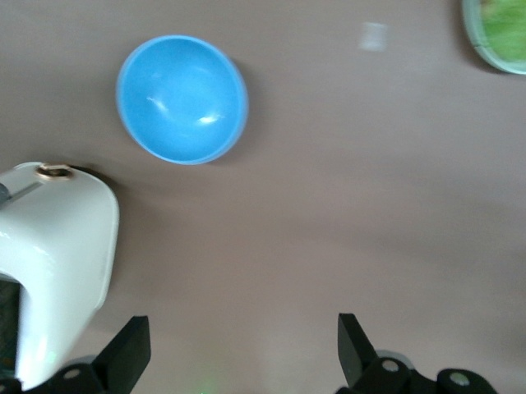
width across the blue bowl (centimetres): 13.9
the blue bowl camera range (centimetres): 38.7
